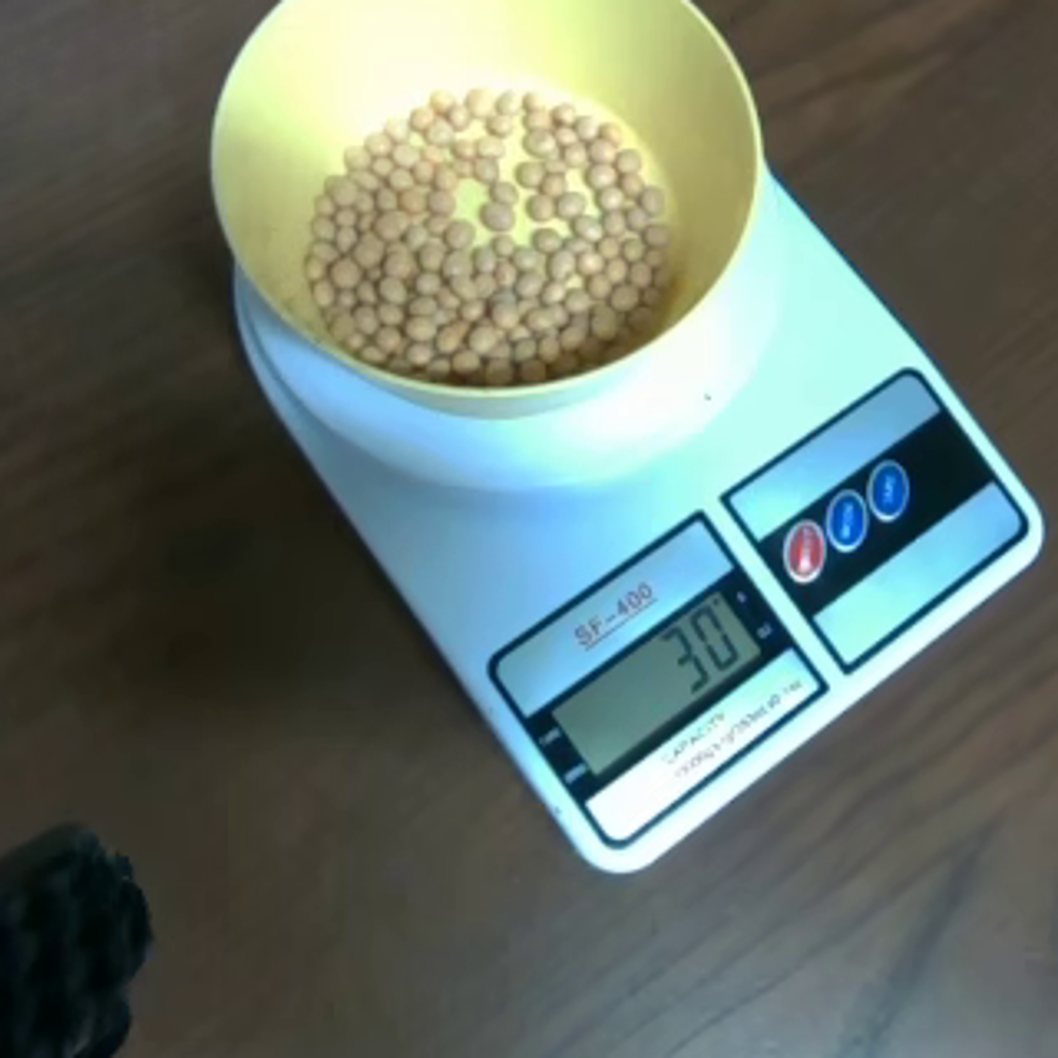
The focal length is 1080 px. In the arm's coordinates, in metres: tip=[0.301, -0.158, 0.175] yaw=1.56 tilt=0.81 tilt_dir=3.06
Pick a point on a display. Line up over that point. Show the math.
Display: pixel (682, 662)
Going straight down, the gripper lands at: (545, 892)
Error right in the image: about 0.032 m
Error up in the image: about 0.054 m
Image right, in the arm's axes = (cos(yaw), sin(yaw)) = (cos(1.56), sin(1.56)) = (0.011, 1.000)
Image up, in the arm's axes = (-sin(yaw), cos(yaw)) = (-1.000, 0.011)
Move = error right * image right + error up * image up = 0.032 * (0.011, 1.000) + 0.054 * (-1.000, 0.011) = (-0.054, 0.033) m
Target = tip + move = (0.301, -0.158) + (-0.054, 0.033) = (0.247, -0.125) m
Length of the move = sqrt((-0.054)^2 + 0.033^2) = 0.063 m
Lined up before moving (within 0.02 m)? 0.063 >= 0.02, so no
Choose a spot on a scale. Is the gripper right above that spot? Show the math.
Scale: pixel (682, 553)
Going straight down, the gripper lands at: (545, 892)
Error right in the image: about 0.032 m
Error up in the image: about 0.081 m
Image right, in the arm's axes = (cos(yaw), sin(yaw)) = (cos(1.56), sin(1.56)) = (0.011, 1.000)
Image up, in the arm's axes = (-sin(yaw), cos(yaw)) = (-1.000, 0.011)
Move = error right * image right + error up * image up = 0.032 * (0.011, 1.000) + 0.081 * (-1.000, 0.011) = (-0.081, 0.033) m
Target = tip + move = (0.301, -0.158) + (-0.081, 0.033) = (0.220, -0.125) m
Length of the move = sqrt((-0.081)^2 + 0.033^2) = 0.087 m
Lined up (within 0.02 m)? 0.087 >= 0.02, so no
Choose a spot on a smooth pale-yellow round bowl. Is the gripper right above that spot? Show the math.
Smooth pale-yellow round bowl: pixel (454, 8)
Going straight down, the gripper lands at: (545, 892)
Error right in the image: about -0.029 m
Error up in the image: about 0.203 m
Image right, in the arm's axes = (cos(yaw), sin(yaw)) = (cos(1.56), sin(1.56)) = (0.011, 1.000)
Image up, in the arm's axes = (-sin(yaw), cos(yaw)) = (-1.000, 0.011)
Move = error right * image right + error up * image up = -0.029 * (0.011, 1.000) + 0.203 * (-1.000, 0.011) = (-0.203, -0.027) m
Target = tip + move = (0.301, -0.158) + (-0.203, -0.027) = (0.098, -0.185) m
Length of the move = sqrt((-0.203)^2 + (-0.027)^2) = 0.205 m
Lined up (within 0.02 m)? 0.205 >= 0.02, so no
